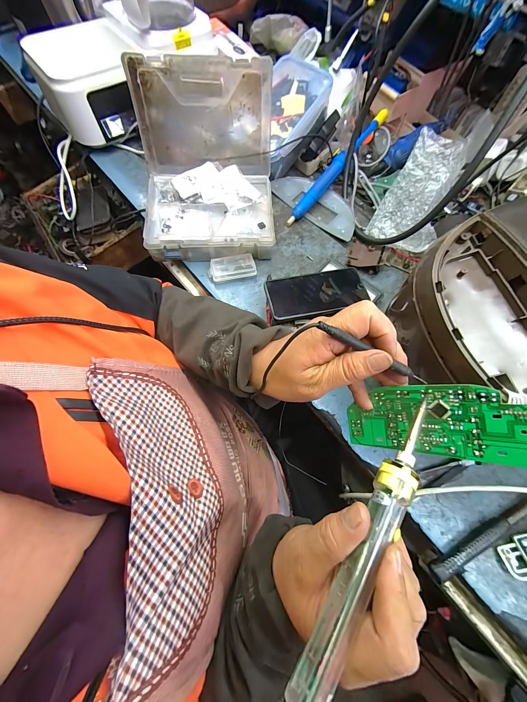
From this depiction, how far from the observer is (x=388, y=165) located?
0.585m

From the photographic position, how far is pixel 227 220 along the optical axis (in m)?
0.478

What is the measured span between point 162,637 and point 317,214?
2.147 ft

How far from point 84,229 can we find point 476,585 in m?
0.964

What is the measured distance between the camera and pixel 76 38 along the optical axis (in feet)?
1.784

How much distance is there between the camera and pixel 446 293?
25.9 cm

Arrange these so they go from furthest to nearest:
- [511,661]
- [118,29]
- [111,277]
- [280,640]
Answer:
[118,29] → [511,661] → [111,277] → [280,640]

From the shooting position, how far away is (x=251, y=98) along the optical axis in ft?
1.508

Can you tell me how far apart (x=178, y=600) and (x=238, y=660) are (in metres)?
0.098

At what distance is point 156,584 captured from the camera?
177mm

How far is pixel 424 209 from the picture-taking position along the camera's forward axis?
18.17 inches

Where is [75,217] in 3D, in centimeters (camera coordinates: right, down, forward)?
(-46.2, -32.9, 64.7)

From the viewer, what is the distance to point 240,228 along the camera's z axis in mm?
479

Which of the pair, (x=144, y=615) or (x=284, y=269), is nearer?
(x=144, y=615)

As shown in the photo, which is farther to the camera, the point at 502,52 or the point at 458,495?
the point at 502,52

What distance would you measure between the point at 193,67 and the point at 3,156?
1498mm

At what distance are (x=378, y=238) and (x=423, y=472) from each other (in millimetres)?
425

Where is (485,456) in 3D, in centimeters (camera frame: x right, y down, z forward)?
(17.9, 8.6, 21.2)

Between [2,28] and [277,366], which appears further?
[2,28]

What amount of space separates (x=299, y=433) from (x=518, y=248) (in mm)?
421

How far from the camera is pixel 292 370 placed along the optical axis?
0.224 meters

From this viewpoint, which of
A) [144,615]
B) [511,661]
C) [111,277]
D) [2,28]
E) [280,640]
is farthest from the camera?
[2,28]

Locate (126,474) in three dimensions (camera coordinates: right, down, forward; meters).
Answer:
(-0.091, 0.081, 0.174)
